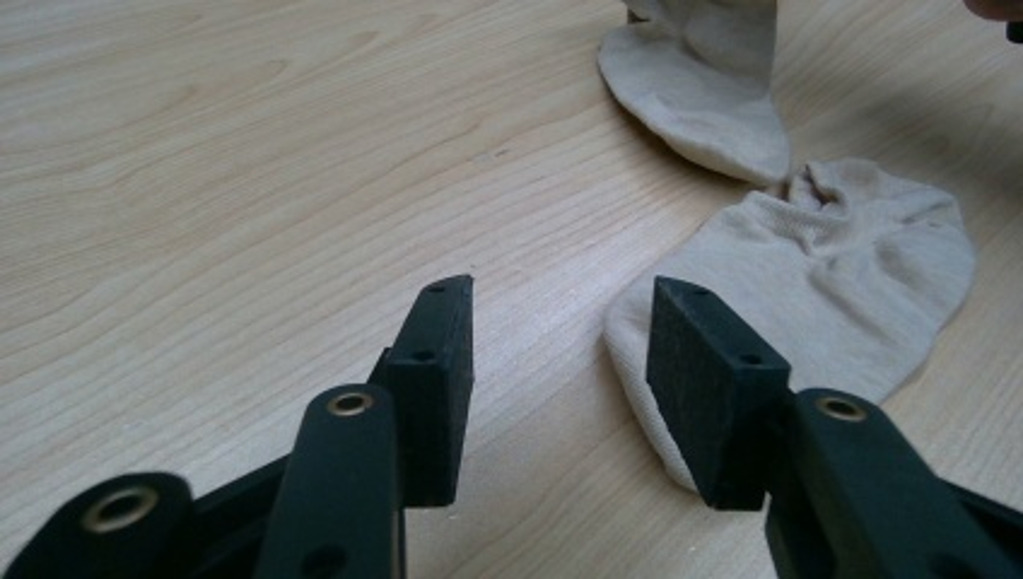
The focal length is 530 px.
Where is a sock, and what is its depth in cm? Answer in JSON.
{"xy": [686, 61], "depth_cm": 26.5}
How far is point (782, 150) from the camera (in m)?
0.236
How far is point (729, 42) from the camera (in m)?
0.254
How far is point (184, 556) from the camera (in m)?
0.055
